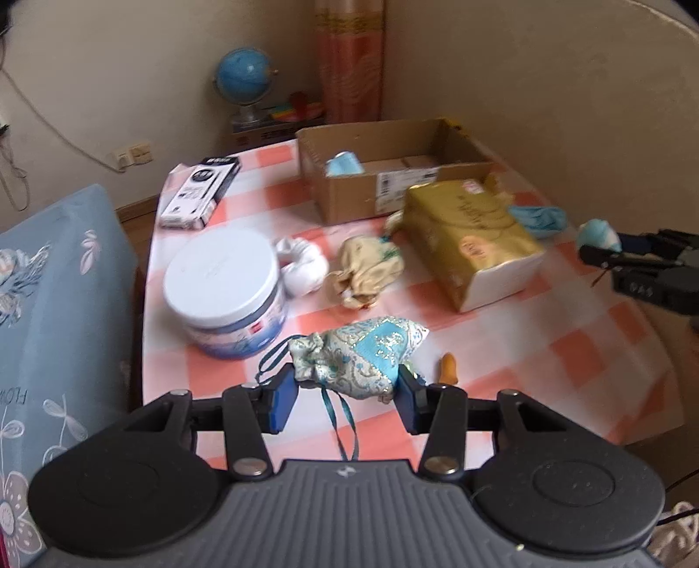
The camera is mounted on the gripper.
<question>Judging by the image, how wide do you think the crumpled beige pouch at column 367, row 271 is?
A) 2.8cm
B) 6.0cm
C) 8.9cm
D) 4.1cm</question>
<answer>B)</answer>
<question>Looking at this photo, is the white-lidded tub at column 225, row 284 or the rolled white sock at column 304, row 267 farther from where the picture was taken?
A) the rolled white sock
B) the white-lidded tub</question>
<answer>A)</answer>
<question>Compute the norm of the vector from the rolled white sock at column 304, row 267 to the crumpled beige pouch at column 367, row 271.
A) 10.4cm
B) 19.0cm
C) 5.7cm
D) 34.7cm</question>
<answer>C)</answer>
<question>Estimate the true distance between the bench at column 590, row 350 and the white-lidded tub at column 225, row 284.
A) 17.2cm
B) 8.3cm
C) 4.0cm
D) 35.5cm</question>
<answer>D)</answer>
